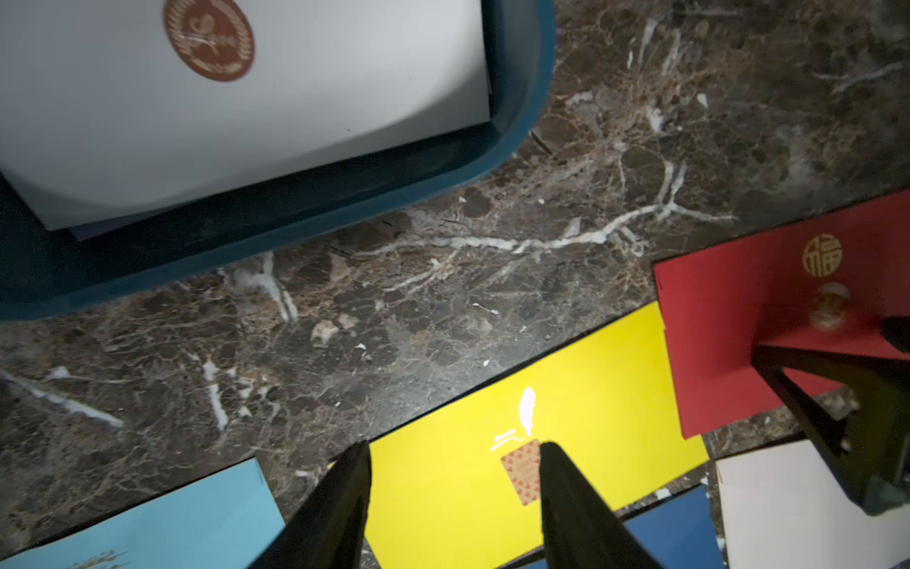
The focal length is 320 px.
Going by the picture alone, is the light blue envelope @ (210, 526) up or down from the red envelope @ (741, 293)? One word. Down
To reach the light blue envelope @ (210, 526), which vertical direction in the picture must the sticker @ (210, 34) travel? Down
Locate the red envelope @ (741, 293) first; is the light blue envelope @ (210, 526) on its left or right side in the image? Left
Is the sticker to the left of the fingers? Yes
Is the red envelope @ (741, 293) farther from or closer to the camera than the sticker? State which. Farther
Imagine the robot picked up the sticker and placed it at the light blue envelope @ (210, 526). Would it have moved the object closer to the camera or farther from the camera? Farther
